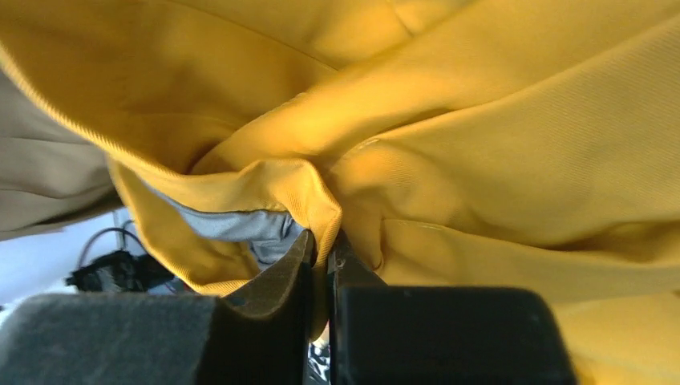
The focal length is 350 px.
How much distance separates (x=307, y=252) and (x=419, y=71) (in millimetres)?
86

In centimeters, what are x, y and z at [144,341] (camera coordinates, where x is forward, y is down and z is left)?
(3.1, 1.3, 1.7)

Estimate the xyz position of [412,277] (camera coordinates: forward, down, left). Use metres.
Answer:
(0.173, 0.040, -0.036)

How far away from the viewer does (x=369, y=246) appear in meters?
0.169

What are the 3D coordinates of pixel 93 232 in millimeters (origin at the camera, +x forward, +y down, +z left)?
(547, 57, 393)

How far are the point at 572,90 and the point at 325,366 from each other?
37.1 cm

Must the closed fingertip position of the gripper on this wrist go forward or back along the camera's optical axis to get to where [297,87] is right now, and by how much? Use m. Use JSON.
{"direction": "forward", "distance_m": 0.027}

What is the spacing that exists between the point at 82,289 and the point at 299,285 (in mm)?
563

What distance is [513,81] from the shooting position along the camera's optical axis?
13.3cm

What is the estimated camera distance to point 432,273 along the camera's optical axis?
17.0cm

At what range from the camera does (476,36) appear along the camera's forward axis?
0.438ft

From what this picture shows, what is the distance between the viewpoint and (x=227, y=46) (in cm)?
16.5

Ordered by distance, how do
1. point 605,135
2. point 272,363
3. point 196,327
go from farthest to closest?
point 605,135 > point 272,363 > point 196,327

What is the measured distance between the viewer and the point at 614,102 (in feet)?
0.392

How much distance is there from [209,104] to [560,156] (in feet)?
0.526

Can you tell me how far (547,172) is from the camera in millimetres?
139

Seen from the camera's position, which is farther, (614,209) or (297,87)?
(297,87)

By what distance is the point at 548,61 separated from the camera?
5.01 inches

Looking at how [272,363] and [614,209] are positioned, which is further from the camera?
[614,209]

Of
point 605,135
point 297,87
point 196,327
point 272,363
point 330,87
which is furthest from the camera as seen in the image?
point 297,87

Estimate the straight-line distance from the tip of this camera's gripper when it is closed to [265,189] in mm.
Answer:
37

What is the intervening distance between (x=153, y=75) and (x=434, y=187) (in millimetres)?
143

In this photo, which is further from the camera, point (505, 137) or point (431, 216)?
point (431, 216)

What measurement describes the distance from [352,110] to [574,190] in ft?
0.318

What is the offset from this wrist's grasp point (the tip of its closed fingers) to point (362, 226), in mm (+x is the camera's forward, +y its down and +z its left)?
(19, -3, -18)

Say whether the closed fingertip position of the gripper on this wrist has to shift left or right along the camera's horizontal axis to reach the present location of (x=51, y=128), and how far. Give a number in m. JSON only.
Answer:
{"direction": "left", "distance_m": 0.245}

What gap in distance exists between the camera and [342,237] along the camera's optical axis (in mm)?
133
